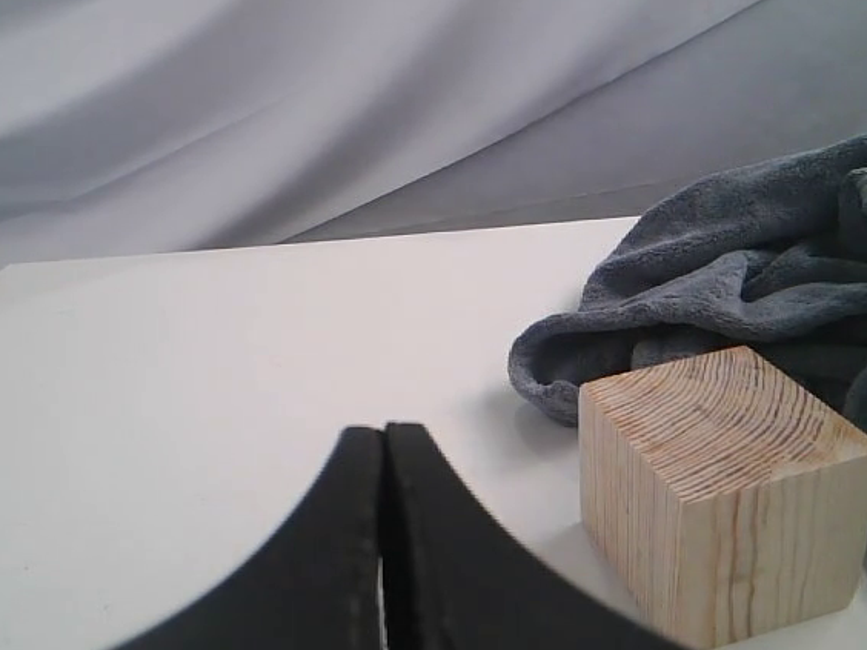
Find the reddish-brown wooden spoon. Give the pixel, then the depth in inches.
This photo doesn't show any reddish-brown wooden spoon.
Estimate the camera's range to the cube at column 718, row 498. Reply in plain English.
Approximately 9.7 inches.
